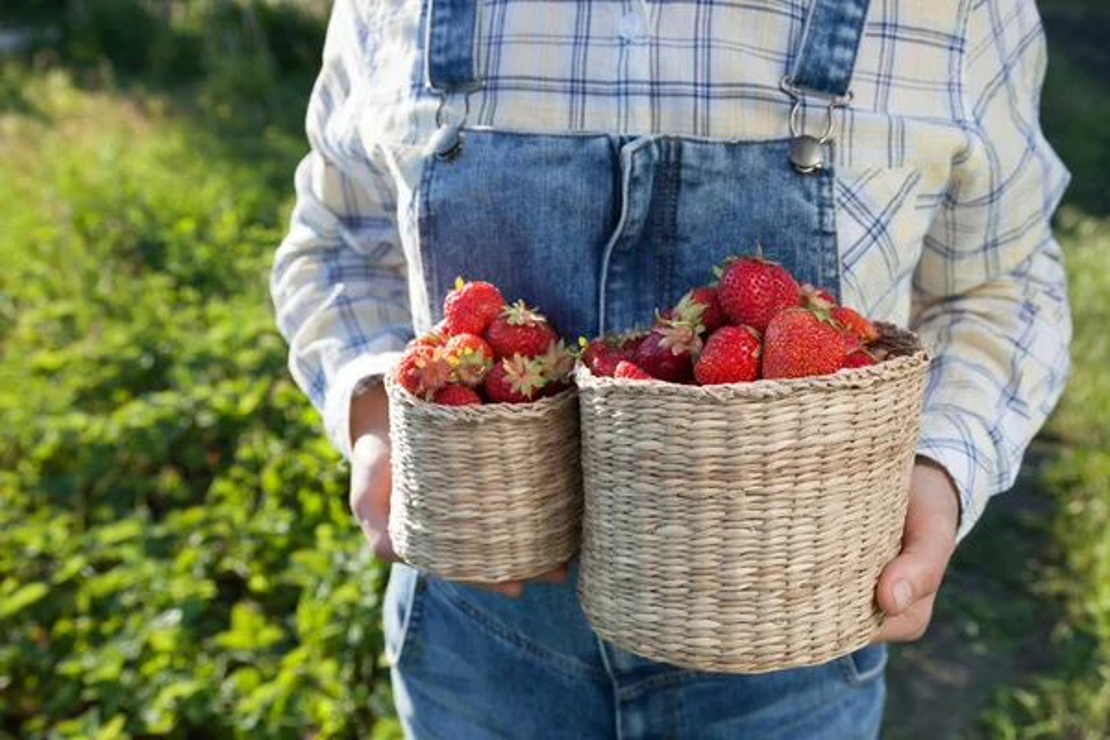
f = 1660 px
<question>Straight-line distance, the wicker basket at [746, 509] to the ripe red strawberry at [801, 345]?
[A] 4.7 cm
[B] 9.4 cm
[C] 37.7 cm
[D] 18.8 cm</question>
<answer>[B] 9.4 cm</answer>
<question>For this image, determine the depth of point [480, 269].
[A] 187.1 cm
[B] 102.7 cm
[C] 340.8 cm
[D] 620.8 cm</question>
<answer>[B] 102.7 cm</answer>
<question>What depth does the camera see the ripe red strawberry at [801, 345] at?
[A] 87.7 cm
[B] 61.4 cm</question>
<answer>[A] 87.7 cm</answer>
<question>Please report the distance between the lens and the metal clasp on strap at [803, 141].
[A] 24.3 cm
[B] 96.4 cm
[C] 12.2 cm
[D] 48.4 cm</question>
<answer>[B] 96.4 cm</answer>
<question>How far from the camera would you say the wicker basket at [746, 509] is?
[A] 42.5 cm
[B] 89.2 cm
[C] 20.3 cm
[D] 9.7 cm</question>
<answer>[B] 89.2 cm</answer>
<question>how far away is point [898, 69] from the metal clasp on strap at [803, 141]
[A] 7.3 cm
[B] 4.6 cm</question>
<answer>[A] 7.3 cm</answer>
